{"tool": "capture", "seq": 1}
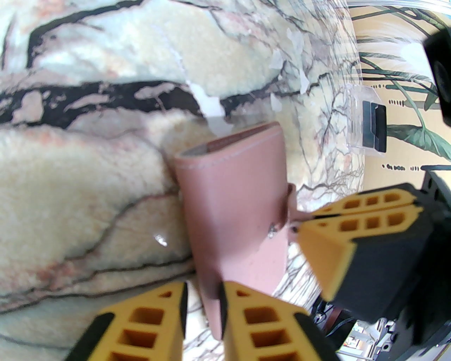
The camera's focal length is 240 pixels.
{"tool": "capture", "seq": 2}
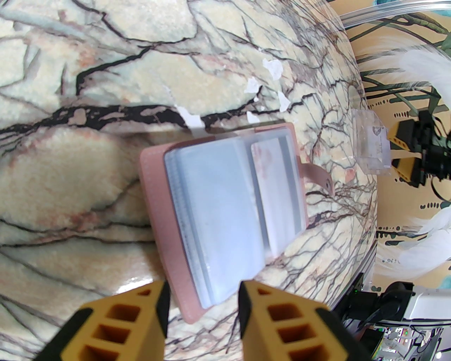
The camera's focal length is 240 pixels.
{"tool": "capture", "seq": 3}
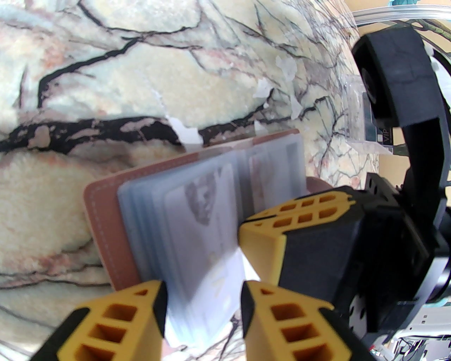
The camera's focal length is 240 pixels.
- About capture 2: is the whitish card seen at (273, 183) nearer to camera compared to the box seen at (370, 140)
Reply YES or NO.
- YES
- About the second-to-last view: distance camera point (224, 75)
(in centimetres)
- Point (224, 75) sits about 17.4 cm away.
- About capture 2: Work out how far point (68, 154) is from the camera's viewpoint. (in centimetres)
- 10.4 cm from the camera.
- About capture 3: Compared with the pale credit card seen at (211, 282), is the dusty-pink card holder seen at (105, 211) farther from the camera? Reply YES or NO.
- NO
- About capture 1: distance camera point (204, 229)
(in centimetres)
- It's 8.1 cm away.
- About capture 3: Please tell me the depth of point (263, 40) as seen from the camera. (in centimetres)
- About 16.4 cm from the camera.
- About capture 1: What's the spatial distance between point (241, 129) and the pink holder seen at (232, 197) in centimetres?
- 4.1 cm or so.
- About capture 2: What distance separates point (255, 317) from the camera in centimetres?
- Around 6.2 cm.
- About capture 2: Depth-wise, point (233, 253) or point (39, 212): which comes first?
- Point (39, 212), by the look of it.
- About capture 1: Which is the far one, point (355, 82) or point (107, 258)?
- Point (355, 82) is deeper.
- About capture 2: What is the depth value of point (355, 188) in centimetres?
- About 37.9 cm.
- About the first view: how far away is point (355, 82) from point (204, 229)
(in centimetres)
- Around 47.7 cm.
